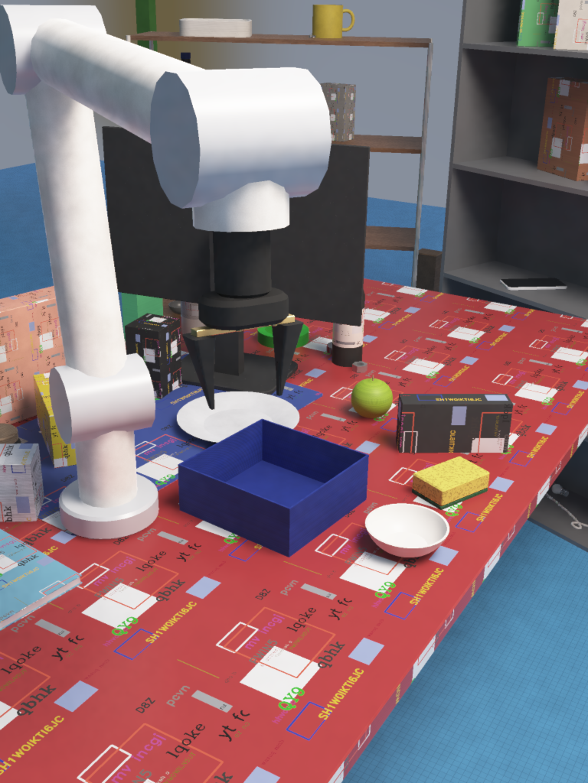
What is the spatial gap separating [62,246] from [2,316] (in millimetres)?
382

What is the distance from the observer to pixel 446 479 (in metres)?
1.343

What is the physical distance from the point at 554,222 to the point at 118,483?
161.2cm

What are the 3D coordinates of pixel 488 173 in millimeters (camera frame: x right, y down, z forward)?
(484, -543, 2310)

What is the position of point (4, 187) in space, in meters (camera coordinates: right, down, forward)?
(-1.949, -1.376, 6.276)

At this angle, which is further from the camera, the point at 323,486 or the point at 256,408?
the point at 256,408

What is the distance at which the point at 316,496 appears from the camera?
1.229 m

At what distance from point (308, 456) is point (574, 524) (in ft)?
4.259

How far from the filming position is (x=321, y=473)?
138.4 centimetres

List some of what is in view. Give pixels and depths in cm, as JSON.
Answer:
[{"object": "plate", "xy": [233, 414], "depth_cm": 159.7}, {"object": "box", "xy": [157, 349], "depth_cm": 162.1}]

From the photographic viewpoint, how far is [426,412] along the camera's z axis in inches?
57.42

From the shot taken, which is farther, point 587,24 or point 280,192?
point 587,24

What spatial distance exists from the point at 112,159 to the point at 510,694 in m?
1.297

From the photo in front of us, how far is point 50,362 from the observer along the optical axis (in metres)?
1.577

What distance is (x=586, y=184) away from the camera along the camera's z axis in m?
2.167

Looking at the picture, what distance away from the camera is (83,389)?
116.8 centimetres

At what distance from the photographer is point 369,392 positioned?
5.140 feet

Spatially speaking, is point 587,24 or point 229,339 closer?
point 229,339
